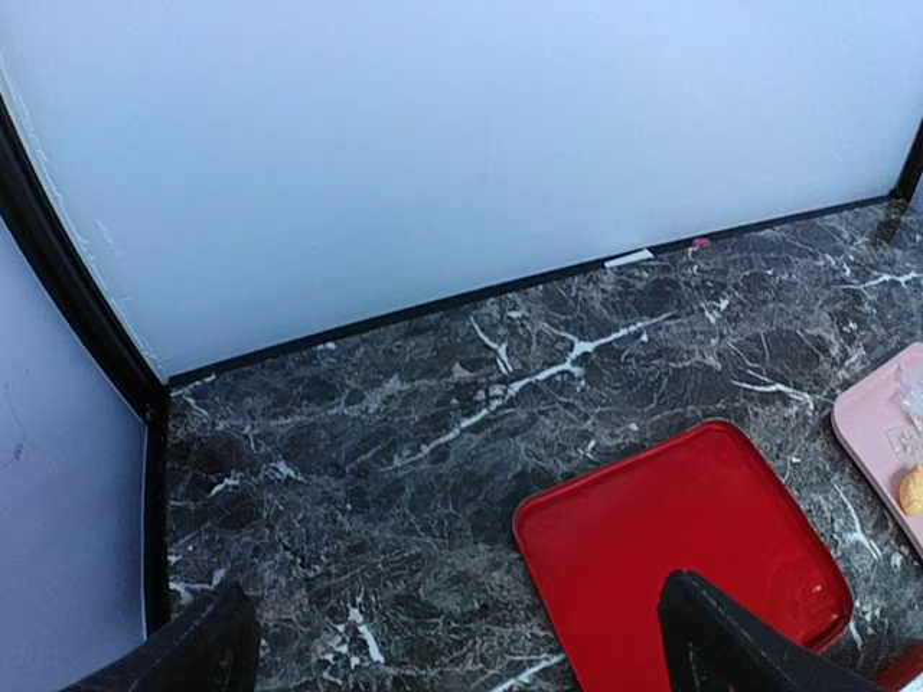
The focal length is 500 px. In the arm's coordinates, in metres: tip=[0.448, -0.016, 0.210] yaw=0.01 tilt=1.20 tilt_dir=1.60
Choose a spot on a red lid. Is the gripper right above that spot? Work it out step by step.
Red lid: at (697, 503)
Spot straight below the gripper: below the picture
Gap right in the picture ~ 0.152 m
Gap up in the picture ~ 0.106 m
Picture right, in the arm's axes = (cos(yaw), sin(yaw)) = (cos(0.01), sin(0.01)) = (1.000, 0.010)
Picture up, in the arm's axes = (-sin(yaw), cos(yaw)) = (-0.010, 1.000)
Move = gap right * picture right + gap up * picture up = 0.152 * (1.000, 0.010) + 0.106 * (-0.010, 1.000) = (0.151, 0.108) m
Goal = tip + move = (0.448, -0.016) + (0.151, 0.108) = (0.599, 0.092) m
Length of the move = sqrt(0.151**2 + 0.108**2) = 0.186 m
Lined up (within 0.02 m)? 0.186 >= 0.02, so no
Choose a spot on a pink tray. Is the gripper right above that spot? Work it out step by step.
Pink tray: at (873, 426)
Spot straight below the gripper: below the picture
Gap right in the picture ~ 0.347 m
Gap up in the picture ~ 0.145 m
Picture right, in the arm's axes = (cos(yaw), sin(yaw)) = (cos(0.01), sin(0.01)) = (1.000, 0.010)
Picture up, in the arm's axes = (-sin(yaw), cos(yaw)) = (-0.010, 1.000)
Move = gap right * picture right + gap up * picture up = 0.347 * (1.000, 0.010) + 0.145 * (-0.010, 1.000) = (0.346, 0.148) m
Goal = tip + move = (0.448, -0.016) + (0.346, 0.148) = (0.794, 0.132) m
Length of the move = sqrt(0.346**2 + 0.148**2) = 0.376 m
Lined up (within 0.02 m)? 0.376 >= 0.02, so no
